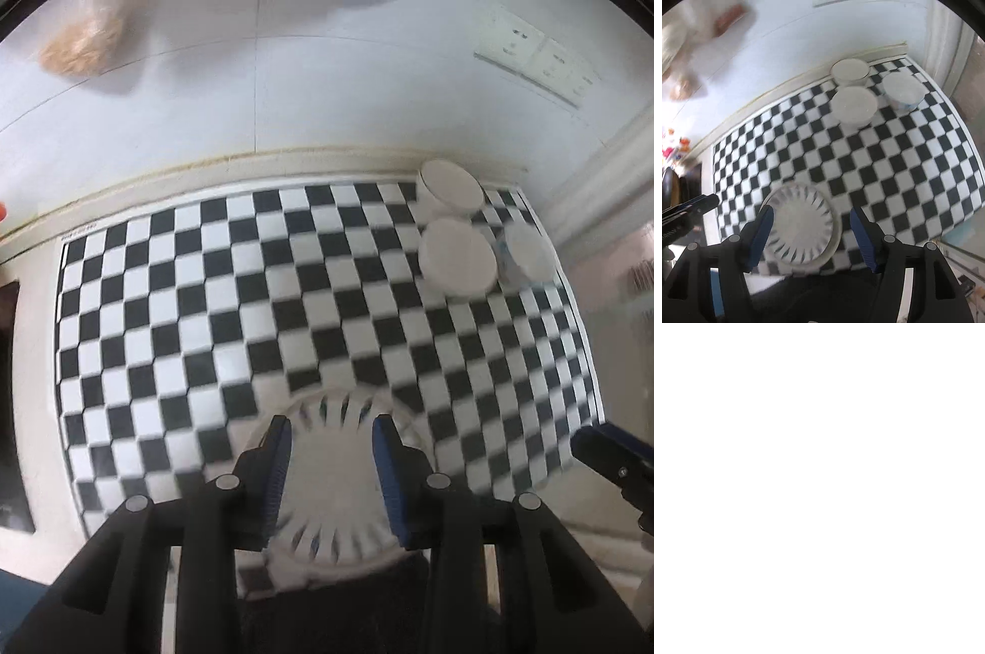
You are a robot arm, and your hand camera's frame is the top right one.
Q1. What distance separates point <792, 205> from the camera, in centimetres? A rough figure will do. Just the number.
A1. 36

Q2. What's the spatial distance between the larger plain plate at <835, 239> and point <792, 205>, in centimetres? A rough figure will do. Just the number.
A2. 13

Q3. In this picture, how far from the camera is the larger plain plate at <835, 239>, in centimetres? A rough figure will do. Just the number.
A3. 30

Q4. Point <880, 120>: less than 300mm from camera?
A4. No

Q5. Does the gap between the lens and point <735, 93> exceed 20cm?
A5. Yes

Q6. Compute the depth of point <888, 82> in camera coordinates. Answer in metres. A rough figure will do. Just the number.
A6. 0.33

